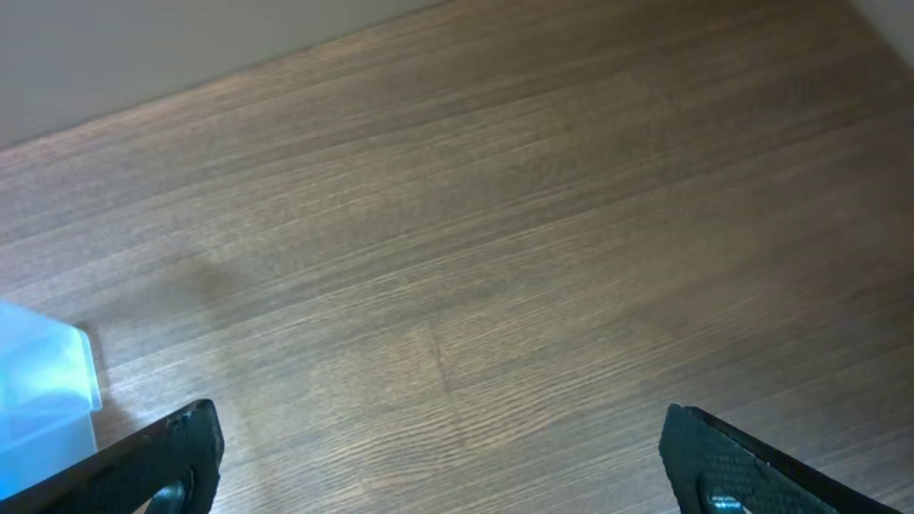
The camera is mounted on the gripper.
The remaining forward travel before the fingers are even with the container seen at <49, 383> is 6.7 in.
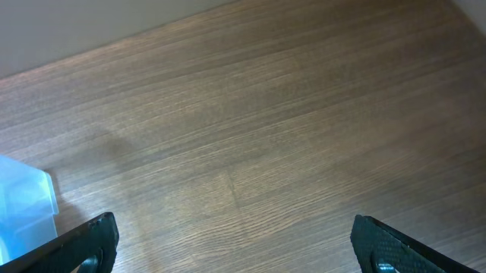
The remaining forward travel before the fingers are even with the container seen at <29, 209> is 6.3 in.
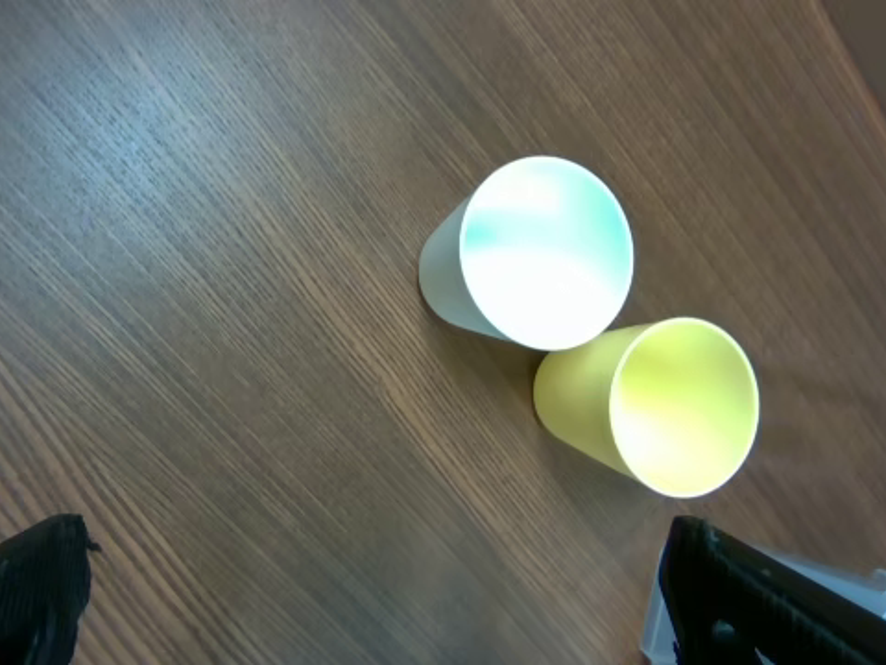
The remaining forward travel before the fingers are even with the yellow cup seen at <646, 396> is 7.6 in.
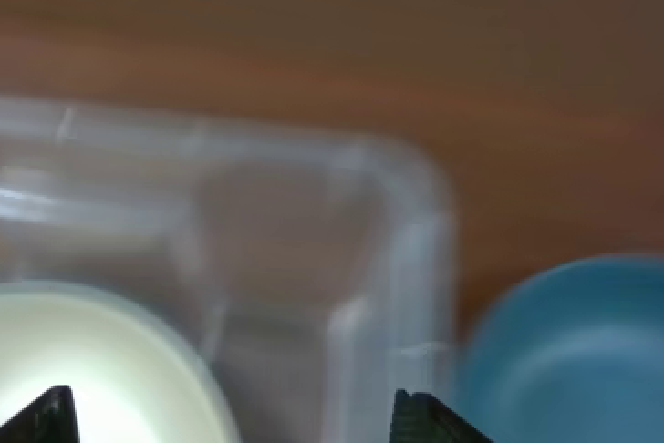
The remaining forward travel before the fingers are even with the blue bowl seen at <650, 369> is 6.5 in.
